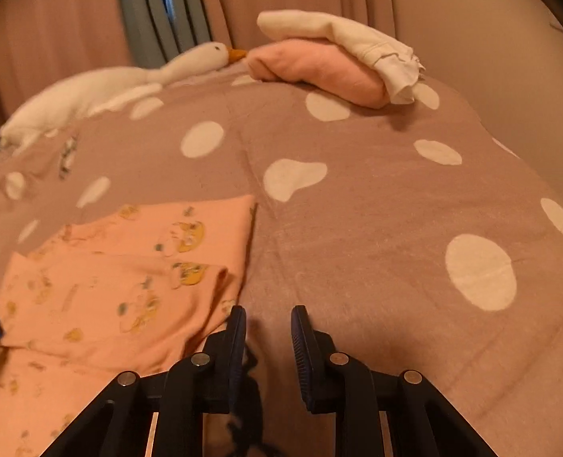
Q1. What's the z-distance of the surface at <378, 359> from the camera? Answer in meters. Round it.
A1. 0.11 m

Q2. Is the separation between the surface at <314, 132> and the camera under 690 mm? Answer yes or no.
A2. yes

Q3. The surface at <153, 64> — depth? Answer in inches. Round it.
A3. 33 in

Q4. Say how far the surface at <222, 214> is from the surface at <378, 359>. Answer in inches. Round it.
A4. 6 in

